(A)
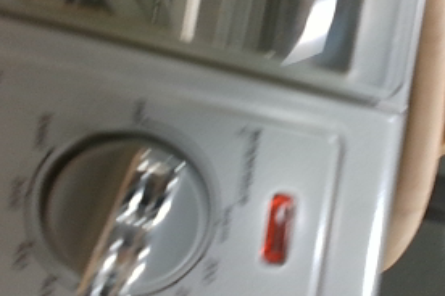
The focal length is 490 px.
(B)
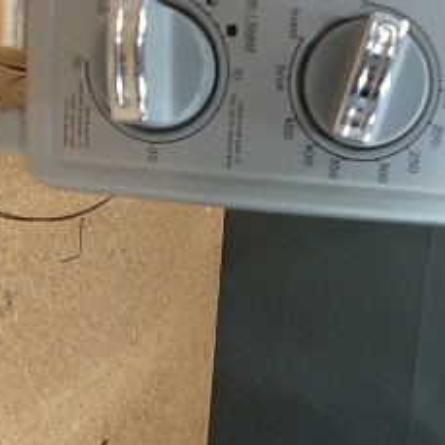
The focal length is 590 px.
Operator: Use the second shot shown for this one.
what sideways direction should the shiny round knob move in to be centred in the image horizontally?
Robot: Left.
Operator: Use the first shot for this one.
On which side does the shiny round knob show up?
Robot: Left.
